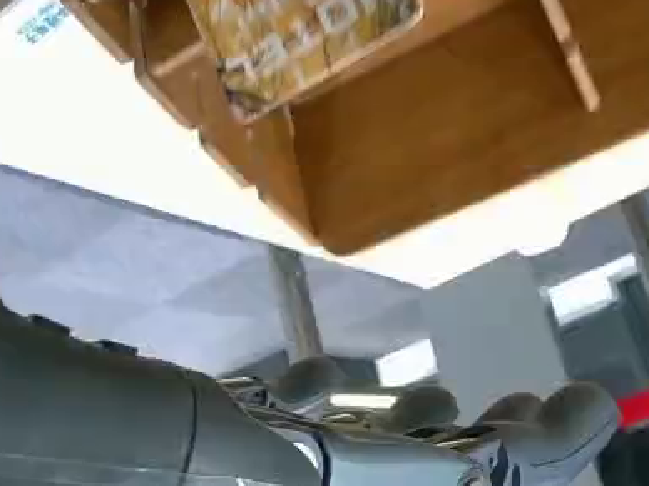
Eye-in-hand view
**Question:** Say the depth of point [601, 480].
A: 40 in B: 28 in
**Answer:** A

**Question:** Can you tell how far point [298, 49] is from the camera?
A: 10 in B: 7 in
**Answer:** B

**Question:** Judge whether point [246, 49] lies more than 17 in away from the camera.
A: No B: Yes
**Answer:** A

